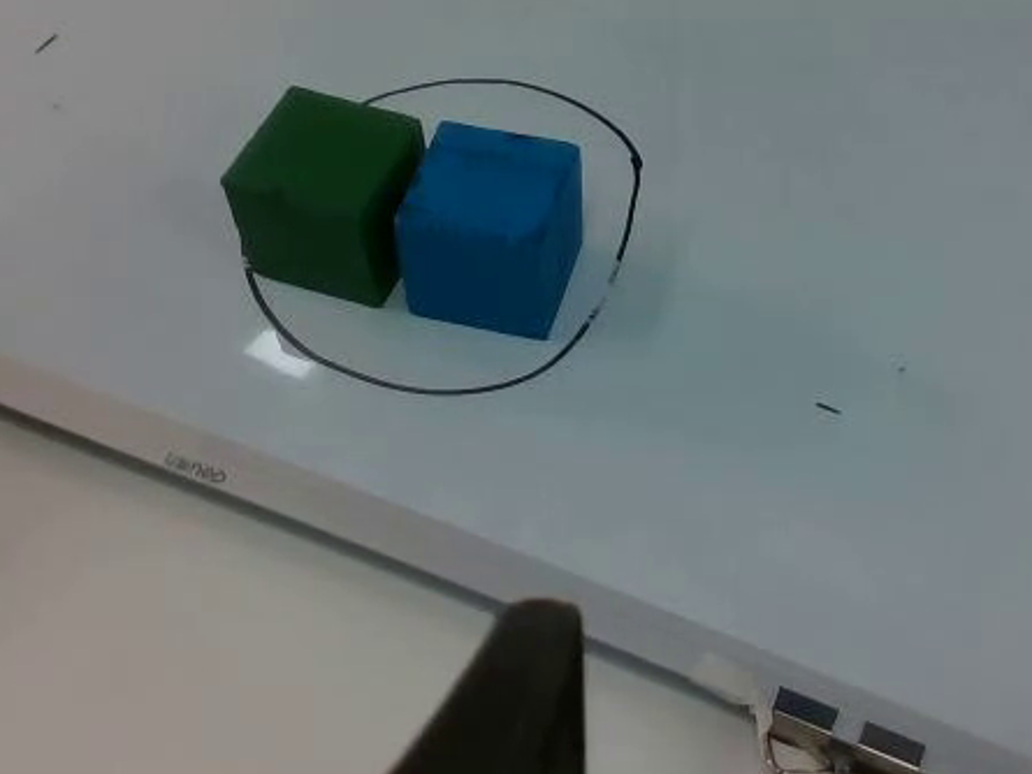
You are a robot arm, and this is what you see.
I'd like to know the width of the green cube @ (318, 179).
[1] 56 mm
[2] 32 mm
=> [1]
